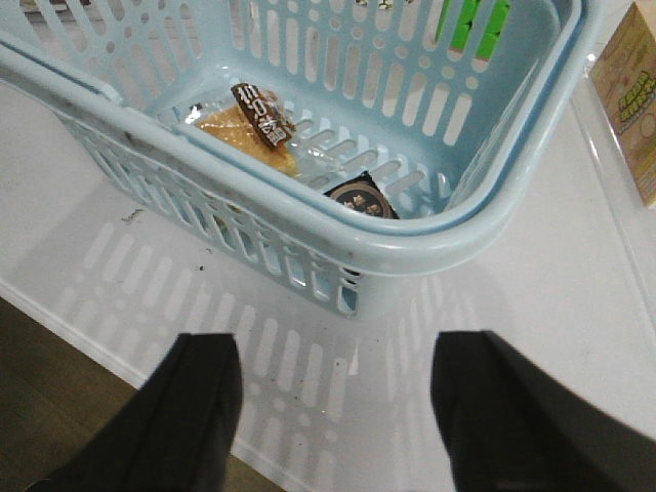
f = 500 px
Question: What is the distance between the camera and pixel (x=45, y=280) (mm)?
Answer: ~380 mm

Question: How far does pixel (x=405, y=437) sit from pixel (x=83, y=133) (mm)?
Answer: ~289 mm

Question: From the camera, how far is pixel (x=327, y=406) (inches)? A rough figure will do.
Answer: ~14 in

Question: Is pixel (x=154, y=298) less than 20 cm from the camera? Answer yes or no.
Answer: No

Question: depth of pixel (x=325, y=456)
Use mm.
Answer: ~329 mm

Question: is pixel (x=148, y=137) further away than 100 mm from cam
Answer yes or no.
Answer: Yes

